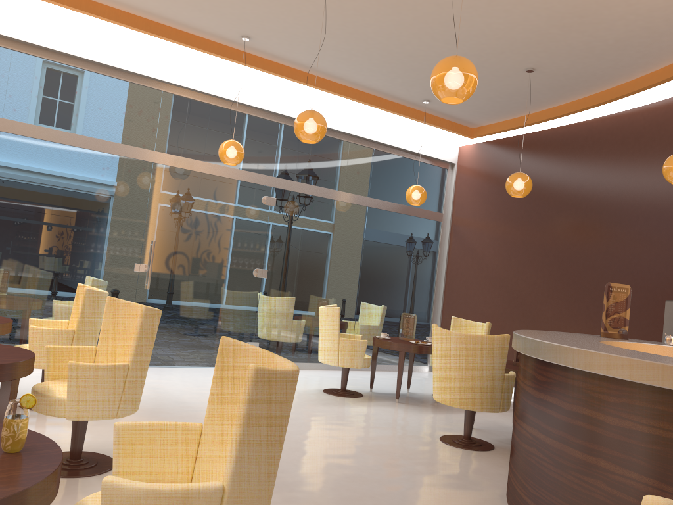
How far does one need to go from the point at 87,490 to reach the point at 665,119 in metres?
6.80

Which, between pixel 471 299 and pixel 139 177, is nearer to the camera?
pixel 139 177

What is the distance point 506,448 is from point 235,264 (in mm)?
4164

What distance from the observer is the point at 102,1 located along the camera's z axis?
6260 mm

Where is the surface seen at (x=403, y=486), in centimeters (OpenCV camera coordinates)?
(44, 154, 383)

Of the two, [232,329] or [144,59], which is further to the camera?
[232,329]

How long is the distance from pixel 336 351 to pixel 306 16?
143 inches

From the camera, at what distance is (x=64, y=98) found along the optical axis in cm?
660

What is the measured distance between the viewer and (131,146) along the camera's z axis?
23.0 feet

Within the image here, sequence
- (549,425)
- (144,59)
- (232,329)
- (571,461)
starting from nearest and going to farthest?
(571,461) → (549,425) → (144,59) → (232,329)

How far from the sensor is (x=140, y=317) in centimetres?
344

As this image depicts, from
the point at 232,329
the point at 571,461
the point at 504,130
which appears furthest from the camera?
the point at 504,130

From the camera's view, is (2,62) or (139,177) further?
(139,177)

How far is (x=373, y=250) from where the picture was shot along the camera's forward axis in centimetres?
900

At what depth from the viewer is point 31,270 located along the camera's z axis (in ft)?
21.2

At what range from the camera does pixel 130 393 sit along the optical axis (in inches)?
136

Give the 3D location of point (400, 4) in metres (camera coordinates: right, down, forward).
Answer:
(0.62, -2.38, 5.60)

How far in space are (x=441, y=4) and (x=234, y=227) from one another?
3817mm

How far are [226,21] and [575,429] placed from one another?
18.0ft

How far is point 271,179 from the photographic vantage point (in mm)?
8021

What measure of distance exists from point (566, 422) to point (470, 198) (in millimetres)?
6877

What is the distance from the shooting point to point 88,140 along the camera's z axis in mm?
6739

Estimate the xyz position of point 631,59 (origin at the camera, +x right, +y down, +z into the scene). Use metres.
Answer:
(3.15, -2.06, 6.22)
